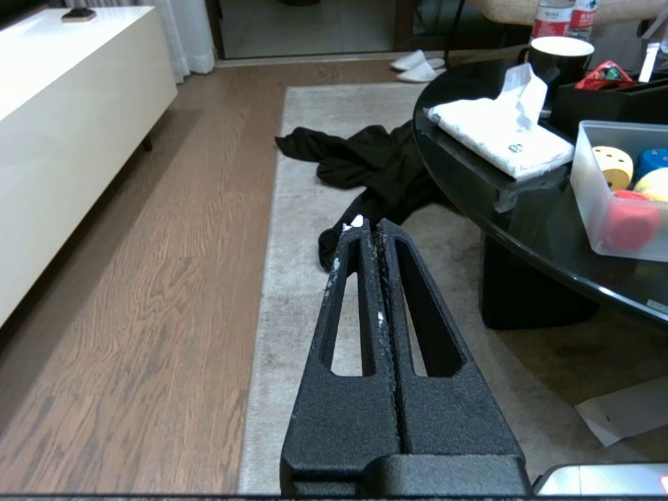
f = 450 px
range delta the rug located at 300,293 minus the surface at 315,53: -51.8 inches
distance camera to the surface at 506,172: 21.6 inches
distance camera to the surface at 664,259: 16.8 inches
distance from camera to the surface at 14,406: 31.8 inches
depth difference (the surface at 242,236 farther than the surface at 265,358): 11.6 inches
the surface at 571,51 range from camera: 24.3 inches
